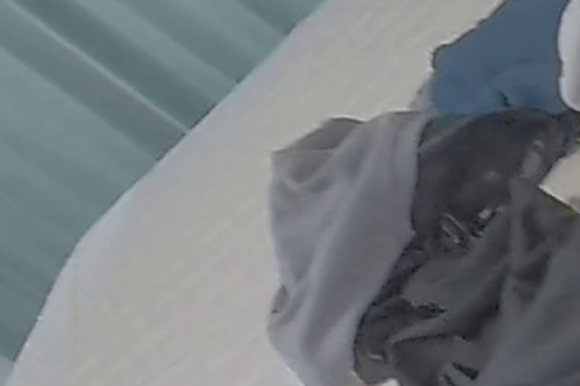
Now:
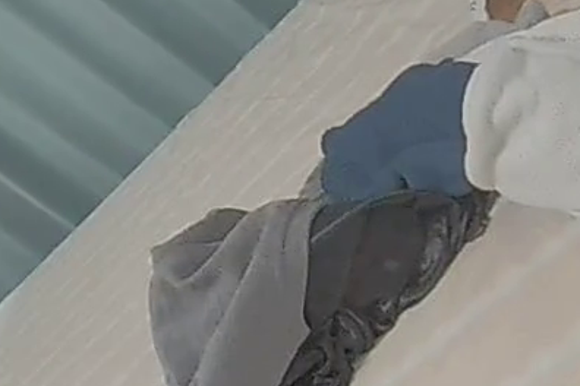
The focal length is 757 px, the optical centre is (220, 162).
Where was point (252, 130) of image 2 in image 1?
[365, 41]
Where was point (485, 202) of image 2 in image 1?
[579, 122]
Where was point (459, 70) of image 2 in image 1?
out of view
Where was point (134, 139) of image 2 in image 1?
[247, 45]
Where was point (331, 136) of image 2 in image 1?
[440, 53]
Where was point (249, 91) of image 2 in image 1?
[362, 1]
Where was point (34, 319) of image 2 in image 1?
[151, 217]
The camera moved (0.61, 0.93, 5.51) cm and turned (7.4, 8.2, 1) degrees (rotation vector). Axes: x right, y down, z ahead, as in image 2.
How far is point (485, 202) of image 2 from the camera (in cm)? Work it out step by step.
In image 1: (579, 122)
Lens distortion: too large to triangulate
Estimated depth ≈ 53.4 cm
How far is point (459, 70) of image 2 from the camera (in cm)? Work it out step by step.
In image 1: out of view, so can't triangulate
Estimated depth ≈ 47.4 cm
